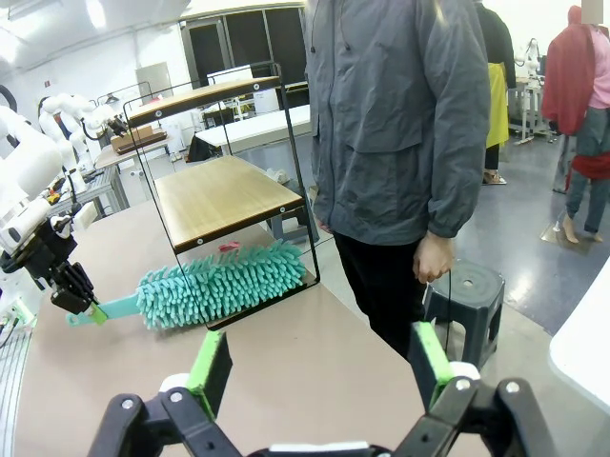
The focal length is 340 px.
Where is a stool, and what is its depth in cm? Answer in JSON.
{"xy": [466, 290], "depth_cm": 111.1}
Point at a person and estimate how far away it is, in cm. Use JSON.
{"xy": [400, 123], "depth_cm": 57.5}
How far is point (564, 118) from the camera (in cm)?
140.2
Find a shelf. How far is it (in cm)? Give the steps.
Pixel: (225, 195)
Edge pixels: (163, 218), (271, 178)
Size in the image = sqrt((271 - 163)^2 + (218 - 178)^2) = 115 px
Actual size ≈ 20.3 cm
Depth = focal length * actual size / size in the image = 340 * 20.3 / 115 = 60.0 cm
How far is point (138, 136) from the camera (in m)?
2.275
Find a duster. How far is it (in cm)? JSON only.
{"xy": [225, 281], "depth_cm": 54.6}
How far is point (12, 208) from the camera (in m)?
0.359
